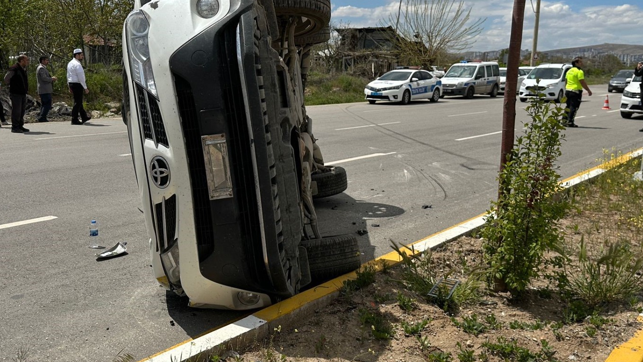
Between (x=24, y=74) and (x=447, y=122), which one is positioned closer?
(x=24, y=74)

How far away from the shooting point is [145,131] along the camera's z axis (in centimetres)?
317

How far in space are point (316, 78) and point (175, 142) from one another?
29.1 metres

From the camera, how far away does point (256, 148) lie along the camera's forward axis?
122 inches

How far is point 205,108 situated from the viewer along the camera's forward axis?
302 cm

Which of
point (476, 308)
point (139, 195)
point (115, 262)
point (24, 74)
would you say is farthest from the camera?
point (24, 74)

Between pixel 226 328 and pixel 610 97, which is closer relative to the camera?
pixel 226 328

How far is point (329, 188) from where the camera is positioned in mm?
6374

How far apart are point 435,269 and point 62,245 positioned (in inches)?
120

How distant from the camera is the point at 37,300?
3.76 m

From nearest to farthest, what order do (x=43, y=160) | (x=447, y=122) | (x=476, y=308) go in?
(x=476, y=308), (x=43, y=160), (x=447, y=122)

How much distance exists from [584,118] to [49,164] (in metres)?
16.9

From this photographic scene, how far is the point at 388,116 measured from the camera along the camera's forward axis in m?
19.0

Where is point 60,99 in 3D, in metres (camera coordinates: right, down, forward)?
(-9.26, -2.87, 20.32)

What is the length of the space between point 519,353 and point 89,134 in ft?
37.8

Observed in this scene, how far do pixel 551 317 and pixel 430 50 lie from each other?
40077mm

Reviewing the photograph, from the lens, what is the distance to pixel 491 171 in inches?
359

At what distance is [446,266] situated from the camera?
14.6 feet

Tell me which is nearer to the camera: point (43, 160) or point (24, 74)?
point (43, 160)

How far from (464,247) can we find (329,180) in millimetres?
1870

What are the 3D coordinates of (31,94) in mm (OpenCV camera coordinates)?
(-10024, -2980, 19739)

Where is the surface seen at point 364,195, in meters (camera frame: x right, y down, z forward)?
(0.52, 0.17, 7.20)

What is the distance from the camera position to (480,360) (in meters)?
3.10
